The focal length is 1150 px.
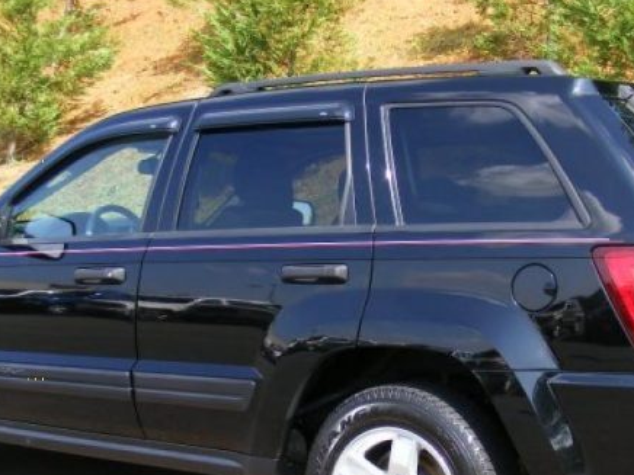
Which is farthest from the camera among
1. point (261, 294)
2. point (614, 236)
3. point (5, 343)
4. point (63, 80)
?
point (63, 80)

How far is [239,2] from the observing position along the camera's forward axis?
681 inches

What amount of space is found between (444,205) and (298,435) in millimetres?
1148

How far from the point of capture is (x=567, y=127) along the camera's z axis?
13.6 feet

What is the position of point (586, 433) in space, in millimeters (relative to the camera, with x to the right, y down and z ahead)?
(914, 665, 3877)

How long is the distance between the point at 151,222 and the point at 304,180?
2.42ft

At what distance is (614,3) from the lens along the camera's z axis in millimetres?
12951

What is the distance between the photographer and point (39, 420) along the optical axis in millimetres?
5413

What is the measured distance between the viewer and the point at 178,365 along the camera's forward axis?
190 inches

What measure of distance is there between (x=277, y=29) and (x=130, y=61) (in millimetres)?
8386

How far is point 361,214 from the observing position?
4.50 m

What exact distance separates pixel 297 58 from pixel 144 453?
12.7 m

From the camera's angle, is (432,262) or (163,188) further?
(163,188)

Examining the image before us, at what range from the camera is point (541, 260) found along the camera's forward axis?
3987mm

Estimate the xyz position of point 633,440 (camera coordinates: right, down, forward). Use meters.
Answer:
(1.06, 0.68, 3.82)

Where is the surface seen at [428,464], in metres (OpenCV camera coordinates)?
(0.42, 0.85, 4.28)

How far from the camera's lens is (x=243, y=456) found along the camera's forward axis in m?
4.69

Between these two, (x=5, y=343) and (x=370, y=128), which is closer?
(x=370, y=128)

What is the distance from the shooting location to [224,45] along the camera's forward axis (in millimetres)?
17102

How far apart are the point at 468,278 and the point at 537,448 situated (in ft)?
2.11

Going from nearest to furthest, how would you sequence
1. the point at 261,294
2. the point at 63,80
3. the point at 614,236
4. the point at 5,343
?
the point at 614,236 < the point at 261,294 < the point at 5,343 < the point at 63,80

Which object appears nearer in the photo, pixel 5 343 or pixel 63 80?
pixel 5 343

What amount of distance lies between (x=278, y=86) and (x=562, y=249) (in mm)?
1755
